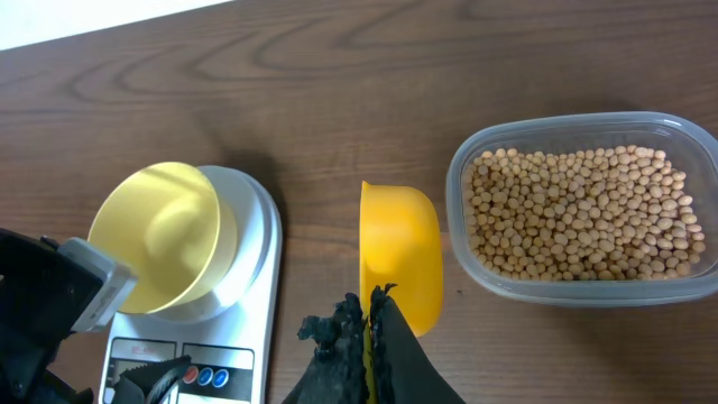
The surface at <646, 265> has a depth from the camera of 0.222 meters.
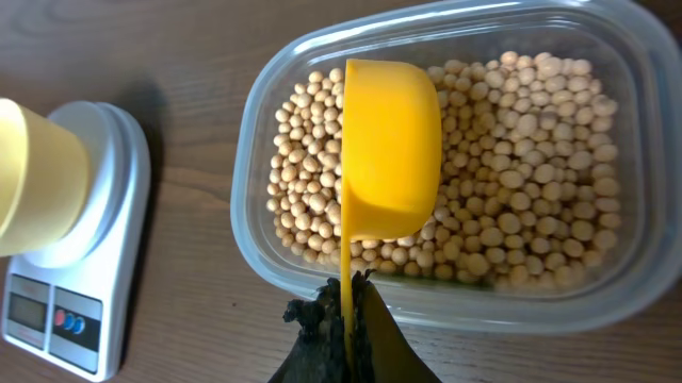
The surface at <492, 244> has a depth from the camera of 0.130 meters.
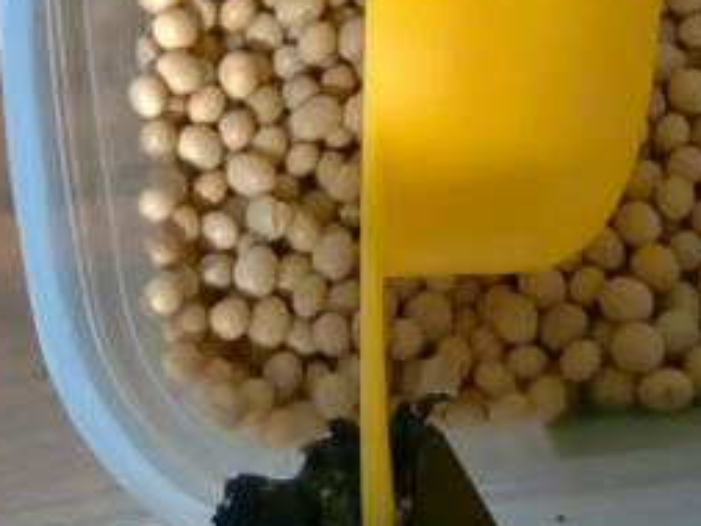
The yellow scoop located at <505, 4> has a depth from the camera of 0.096 meters.
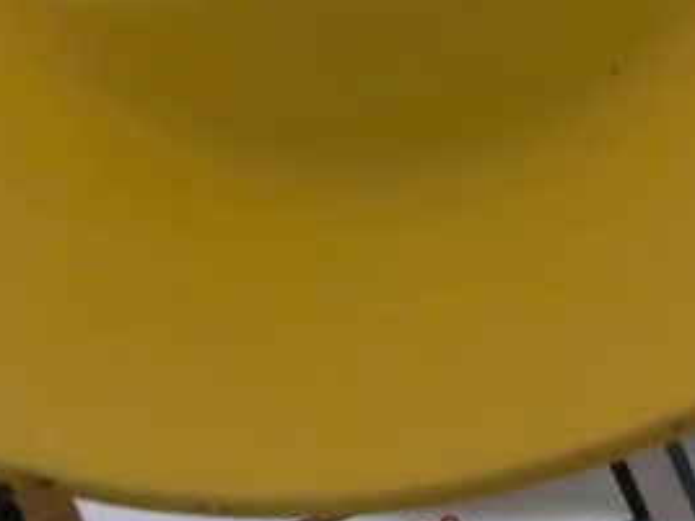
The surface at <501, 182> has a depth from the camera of 0.071 meters.
